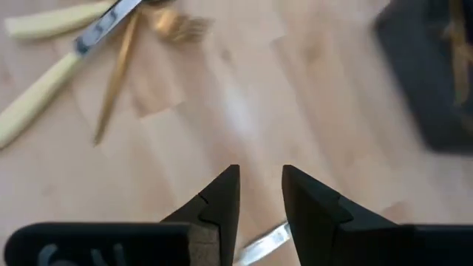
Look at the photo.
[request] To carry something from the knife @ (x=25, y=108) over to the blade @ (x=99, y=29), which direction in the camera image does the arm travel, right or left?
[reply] Right
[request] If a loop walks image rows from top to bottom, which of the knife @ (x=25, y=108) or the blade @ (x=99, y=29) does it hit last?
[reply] The knife
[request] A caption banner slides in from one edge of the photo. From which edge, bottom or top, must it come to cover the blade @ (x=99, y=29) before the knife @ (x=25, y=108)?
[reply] Top
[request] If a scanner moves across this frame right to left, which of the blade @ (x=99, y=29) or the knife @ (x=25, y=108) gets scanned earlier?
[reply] The blade
